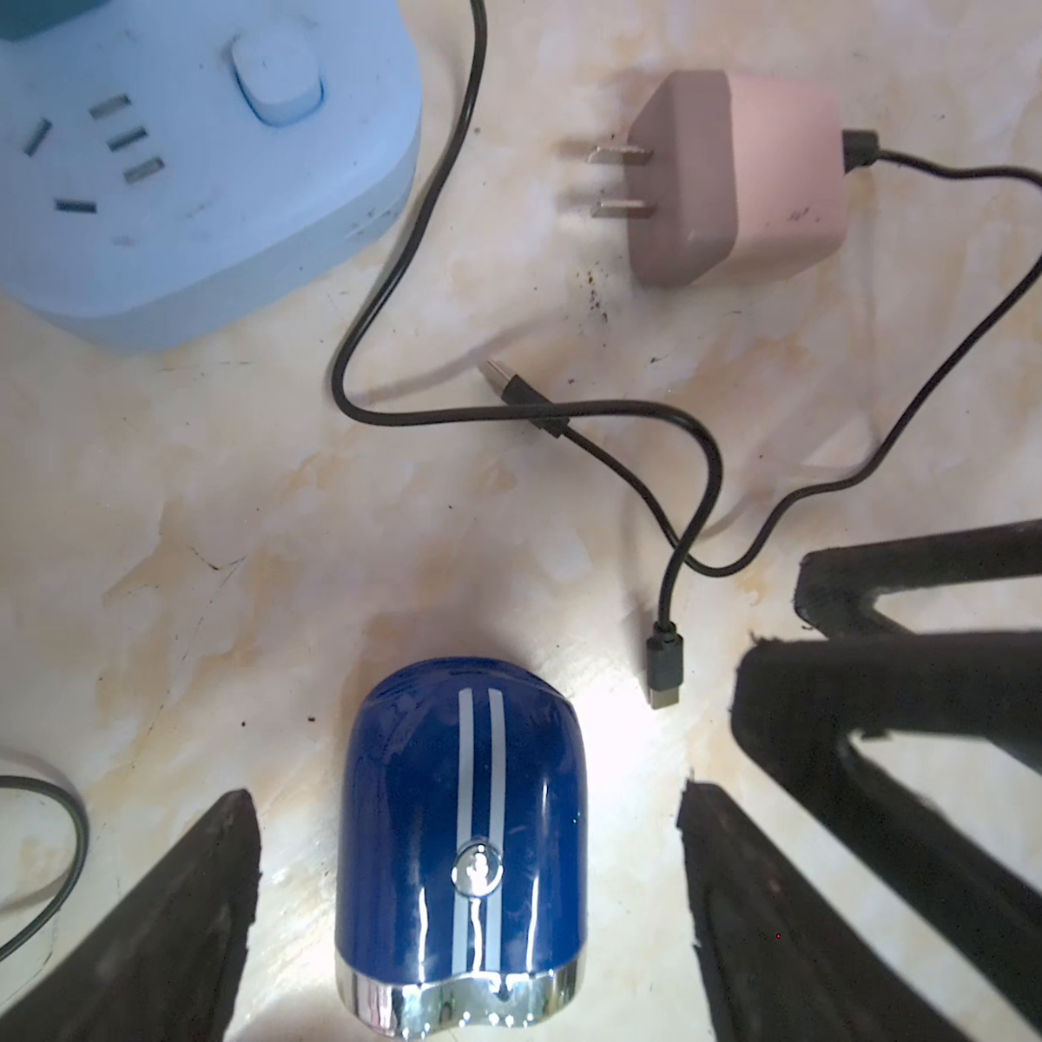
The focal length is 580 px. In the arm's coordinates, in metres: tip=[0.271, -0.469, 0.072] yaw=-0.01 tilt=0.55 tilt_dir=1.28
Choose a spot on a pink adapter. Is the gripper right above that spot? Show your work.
Pink adapter: pixel (741, 176)
Going straight down, the gripper lands at: (439, 769)
Gap right in the picture ~ 0.072 m
Gap up in the picture ~ 0.125 m
Picture right, in the arm's axes = (cos(yaw), sin(yaw)) = (cos(-0.01), sin(-0.01)) = (1.000, -0.010)
Picture up, in the arm's axes = (-sin(yaw), cos(yaw)) = (0.010, 1.000)
Move = gap right * picture right + gap up * picture up = 0.072 * (1.000, -0.010) + 0.125 * (0.010, 1.000) = (0.073, 0.124) m
Goal = tip + move = (0.271, -0.469) + (0.073, 0.124) = (0.344, -0.345) m
Distance to move = sqrt(0.073**2 + 0.124**2) = 0.144 m
Lined up (within 0.02 m)? 0.144 >= 0.02, so no
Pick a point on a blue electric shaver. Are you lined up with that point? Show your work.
Blue electric shaver: pixel (465, 847)
Going straight down, the gripper lands at: (439, 769)
Gap right in the picture ~ 0.005 m
Gap up in the picture ~ -0.015 m
Picture right, in the arm's axes = (cos(yaw), sin(yaw)) = (cos(-0.01), sin(-0.01)) = (1.000, -0.010)
Picture up, in the arm's axes = (-sin(yaw), cos(yaw)) = (0.010, 1.000)
Move = gap right * picture right + gap up * picture up = 0.005 * (1.000, -0.010) + (-0.015) * (0.010, 1.000) = (0.005, -0.015) m
Goal = tip + move = (0.271, -0.469) + (0.005, -0.015) = (0.276, -0.484) m
Distance to move = sqrt(0.005**2 + (-0.015)**2) = 0.016 m
Lined up (within 0.02 m)? 0.016 < 0.02, so yes
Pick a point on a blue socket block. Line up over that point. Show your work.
Blue socket block: pixel (127, 153)
Going straight down, the gripper lands at: (439, 769)
Gap right in the picture ~ -0.062 m
Gap up in the picture ~ 0.114 m
Picture right, in the arm's axes = (cos(yaw), sin(yaw)) = (cos(-0.01), sin(-0.01)) = (1.000, -0.010)
Picture up, in the arm's axes = (-sin(yaw), cos(yaw)) = (0.010, 1.000)
Move = gap right * picture right + gap up * picture up = -0.062 * (1.000, -0.010) + 0.114 * (0.010, 1.000) = (-0.061, 0.115) m
Goal = tip + move = (0.271, -0.469) + (-0.061, 0.115) = (0.210, -0.354) m
Distance to move = sqrt((-0.061)**2 + 0.115**2) = 0.130 m
Lined up before the move (within 0.02 m)? 0.130 >= 0.02, so no
